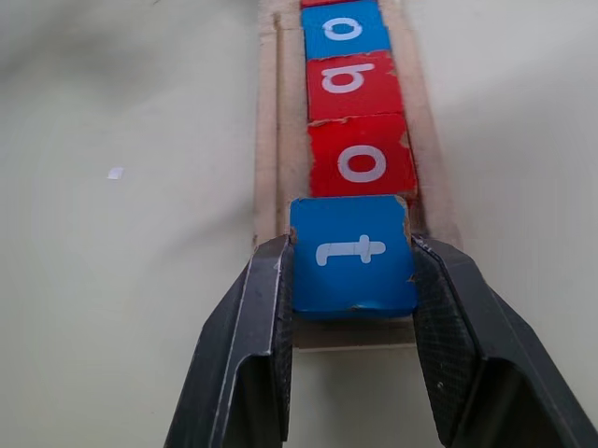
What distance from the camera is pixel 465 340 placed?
6.0 cm

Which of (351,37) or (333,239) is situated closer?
(333,239)

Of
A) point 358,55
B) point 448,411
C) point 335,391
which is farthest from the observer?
point 358,55

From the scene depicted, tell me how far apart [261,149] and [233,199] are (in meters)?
0.020

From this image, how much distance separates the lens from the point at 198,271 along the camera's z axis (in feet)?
0.371

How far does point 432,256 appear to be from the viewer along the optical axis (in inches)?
3.16

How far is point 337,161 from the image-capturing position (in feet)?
0.369

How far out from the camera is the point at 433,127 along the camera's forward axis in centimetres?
12.5

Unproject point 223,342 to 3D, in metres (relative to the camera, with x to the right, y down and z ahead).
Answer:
(-0.012, 0.020, 0.061)

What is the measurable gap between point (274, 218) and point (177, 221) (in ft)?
0.108

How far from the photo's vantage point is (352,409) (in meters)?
0.089

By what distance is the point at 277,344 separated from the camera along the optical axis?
0.061 metres

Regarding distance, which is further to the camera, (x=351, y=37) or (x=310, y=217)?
(x=351, y=37)

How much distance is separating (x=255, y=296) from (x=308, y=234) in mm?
30

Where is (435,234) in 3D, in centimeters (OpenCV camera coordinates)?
(4.2, 0.3, 10.9)

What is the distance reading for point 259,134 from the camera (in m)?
0.129

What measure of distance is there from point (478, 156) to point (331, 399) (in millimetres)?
87

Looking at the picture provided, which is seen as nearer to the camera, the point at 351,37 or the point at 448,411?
the point at 448,411

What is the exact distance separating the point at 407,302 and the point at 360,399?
0.091 ft

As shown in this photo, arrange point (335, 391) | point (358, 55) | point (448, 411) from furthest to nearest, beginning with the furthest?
point (358, 55)
point (335, 391)
point (448, 411)

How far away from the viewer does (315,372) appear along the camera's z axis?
0.096 meters

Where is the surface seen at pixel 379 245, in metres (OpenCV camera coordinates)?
(0.021, 0.005, 0.091)

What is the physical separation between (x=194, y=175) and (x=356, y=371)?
8.1 cm
